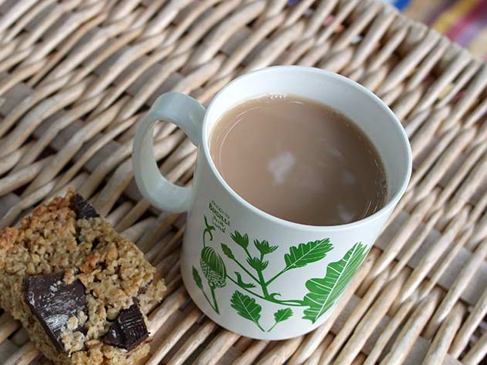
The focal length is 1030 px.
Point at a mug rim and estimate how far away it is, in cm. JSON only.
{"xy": [357, 88], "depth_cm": 41.8}
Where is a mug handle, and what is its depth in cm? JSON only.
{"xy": [147, 158], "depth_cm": 43.9}
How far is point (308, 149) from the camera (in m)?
0.42
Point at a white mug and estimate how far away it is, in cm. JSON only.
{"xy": [253, 239], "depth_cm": 38.8}
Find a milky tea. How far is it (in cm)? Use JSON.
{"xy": [299, 162], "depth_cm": 41.7}
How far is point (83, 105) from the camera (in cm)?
49.7
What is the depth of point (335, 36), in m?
0.54
